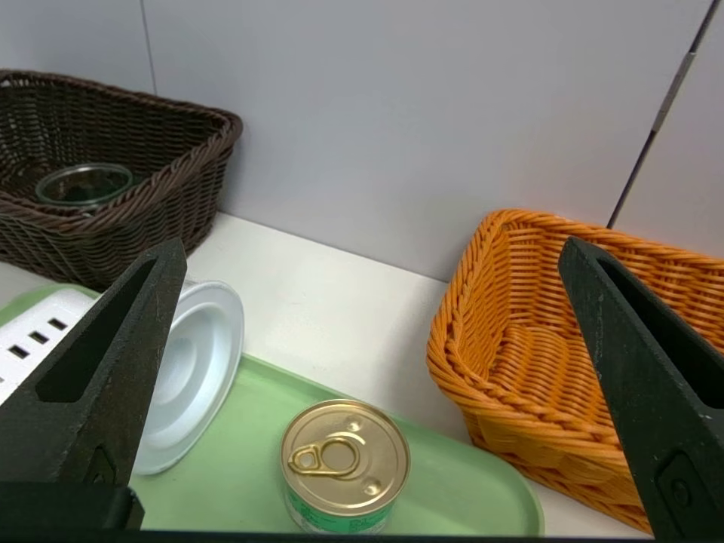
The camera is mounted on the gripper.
1. What's the distance to the point at x=530, y=230 from the camera position? A rough figure will do.
37 cm.
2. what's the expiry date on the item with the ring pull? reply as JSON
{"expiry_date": null, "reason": "can't tell from this photo"}
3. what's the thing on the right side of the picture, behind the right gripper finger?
It's an orange woven basket.
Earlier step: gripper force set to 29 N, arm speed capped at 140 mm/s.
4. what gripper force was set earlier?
29 N
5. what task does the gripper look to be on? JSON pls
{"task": "probably picking up items from the green surface and sorting them into the baskets", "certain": false}
6. Give the depth of the tin near x=345, y=461 relative to the camera. A rough figure will do.
24 cm.
